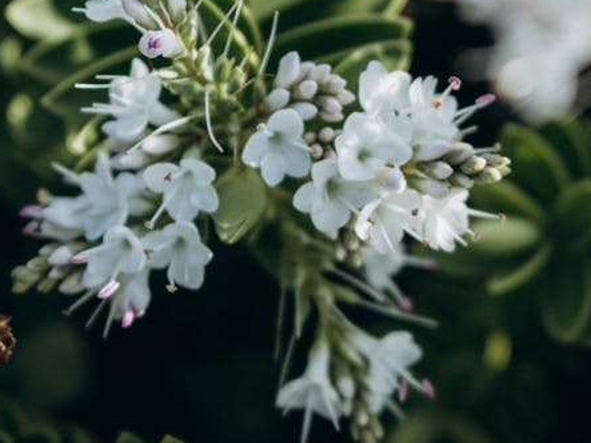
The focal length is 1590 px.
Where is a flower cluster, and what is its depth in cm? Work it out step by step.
Position in the image: (295, 168)
Edges: (83, 84), (423, 320)
Size in pixels = sqrt((423 - 83)^2 + (320 - 84)^2) = 414 px
Physical size: about 5.9 cm
Distance = focal length * physical size / size in pixels = 1590 * 5.9 / 414 = 22.7 cm
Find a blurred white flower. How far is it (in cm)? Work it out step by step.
Position in the image: (91, 203)
Edges: (40, 224), (139, 182)
Size in pixels = sqrt((139 - 40)^2 + (224 - 182)^2) = 108 px
Physical size: about 1.5 cm
Distance = focal length * physical size / size in pixels = 1590 * 1.5 / 108 = 22.1 cm
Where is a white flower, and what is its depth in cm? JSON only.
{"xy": [312, 391], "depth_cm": 23.8}
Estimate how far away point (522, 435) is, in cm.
29.9
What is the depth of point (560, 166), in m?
0.28
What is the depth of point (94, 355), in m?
0.32
